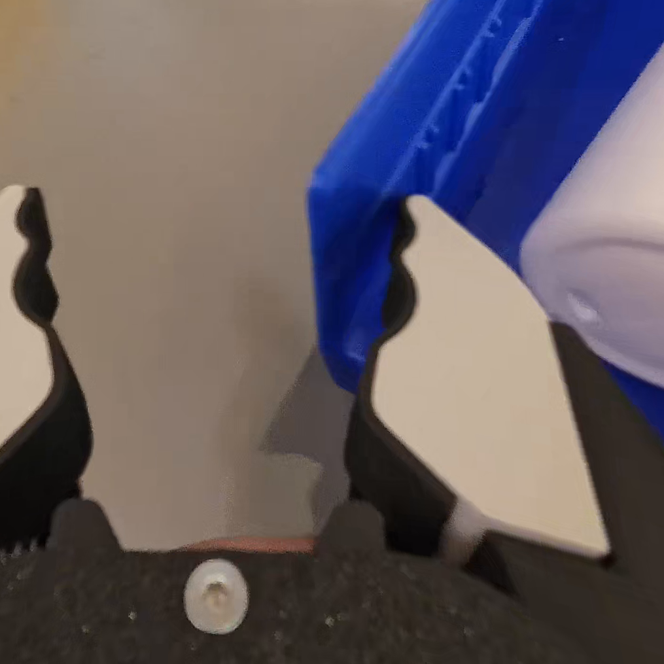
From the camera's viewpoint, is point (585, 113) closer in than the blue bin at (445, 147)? Nope
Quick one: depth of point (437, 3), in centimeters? ~13.1 centimeters
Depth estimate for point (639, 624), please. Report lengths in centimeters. ~6.5 centimeters
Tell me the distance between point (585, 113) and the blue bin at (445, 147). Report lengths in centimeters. ~10.5 centimeters
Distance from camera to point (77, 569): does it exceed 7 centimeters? Nope
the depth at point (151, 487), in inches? ~7.3 inches
